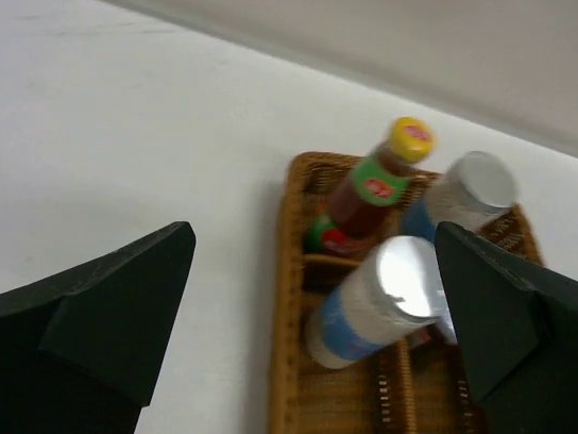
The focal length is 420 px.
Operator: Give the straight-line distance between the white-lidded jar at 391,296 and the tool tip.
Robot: I'd put it at 12.3 cm.
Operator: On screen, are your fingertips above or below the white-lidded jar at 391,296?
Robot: The fingertips appear above the white-lidded jar at 391,296 in the shot.
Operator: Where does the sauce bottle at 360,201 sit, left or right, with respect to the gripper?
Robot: The sauce bottle at 360,201? right.
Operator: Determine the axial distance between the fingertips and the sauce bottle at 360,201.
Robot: 11.3 cm or so.
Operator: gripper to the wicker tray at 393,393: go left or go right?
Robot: From what I can see, right.
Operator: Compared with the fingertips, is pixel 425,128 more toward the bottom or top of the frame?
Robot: Pixel 425,128 is nearer the top of the frame than the fingertips.
